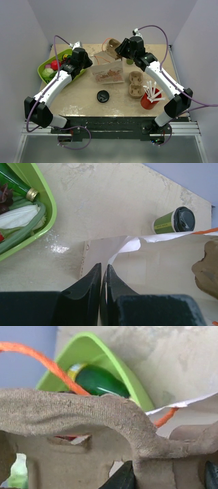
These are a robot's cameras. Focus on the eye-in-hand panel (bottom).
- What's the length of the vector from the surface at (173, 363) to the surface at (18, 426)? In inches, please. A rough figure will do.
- 18 inches
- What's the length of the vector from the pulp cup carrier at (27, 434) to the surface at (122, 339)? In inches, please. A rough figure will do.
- 22 inches
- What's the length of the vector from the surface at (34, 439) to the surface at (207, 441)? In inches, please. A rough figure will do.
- 3 inches
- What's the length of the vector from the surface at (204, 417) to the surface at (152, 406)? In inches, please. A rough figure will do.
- 15 inches
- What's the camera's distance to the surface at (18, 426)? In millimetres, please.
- 121 millimetres
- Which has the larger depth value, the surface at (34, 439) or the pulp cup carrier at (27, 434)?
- The surface at (34, 439)
